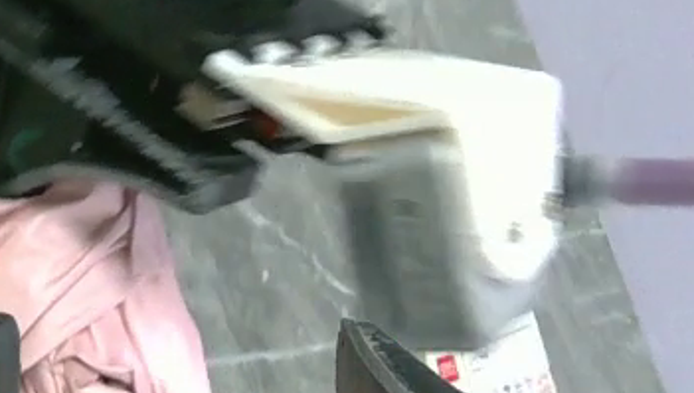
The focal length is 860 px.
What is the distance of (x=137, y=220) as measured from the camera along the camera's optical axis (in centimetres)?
22.9

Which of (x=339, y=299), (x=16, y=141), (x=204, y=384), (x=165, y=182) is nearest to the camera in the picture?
(x=165, y=182)

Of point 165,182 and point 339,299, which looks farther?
point 339,299

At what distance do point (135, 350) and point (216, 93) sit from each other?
0.095m

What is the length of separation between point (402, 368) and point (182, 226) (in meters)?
0.232

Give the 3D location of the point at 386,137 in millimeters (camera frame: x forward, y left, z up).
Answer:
(160, -6, 11)

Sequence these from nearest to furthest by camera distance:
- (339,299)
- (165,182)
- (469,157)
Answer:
(469,157), (165,182), (339,299)

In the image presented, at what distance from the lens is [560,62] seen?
0.651 m

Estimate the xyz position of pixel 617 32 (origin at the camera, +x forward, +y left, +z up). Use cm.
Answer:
(62.3, -18.0, 11.1)

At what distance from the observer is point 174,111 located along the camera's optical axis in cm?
17.9

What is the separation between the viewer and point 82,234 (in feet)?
0.724

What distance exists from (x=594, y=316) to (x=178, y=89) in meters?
0.498

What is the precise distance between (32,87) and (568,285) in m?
0.467

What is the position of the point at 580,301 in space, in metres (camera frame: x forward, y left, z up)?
(0.610, -0.155, -0.072)

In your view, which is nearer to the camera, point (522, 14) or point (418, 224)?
point (418, 224)

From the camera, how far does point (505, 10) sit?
2.071 ft

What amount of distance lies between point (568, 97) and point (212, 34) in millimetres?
519

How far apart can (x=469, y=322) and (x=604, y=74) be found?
0.512m

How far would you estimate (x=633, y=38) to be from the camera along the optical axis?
61.8 centimetres

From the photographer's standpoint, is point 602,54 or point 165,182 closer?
point 165,182

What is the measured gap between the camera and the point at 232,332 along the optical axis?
343 mm

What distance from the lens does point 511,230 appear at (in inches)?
6.26

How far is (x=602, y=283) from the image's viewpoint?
64.6cm
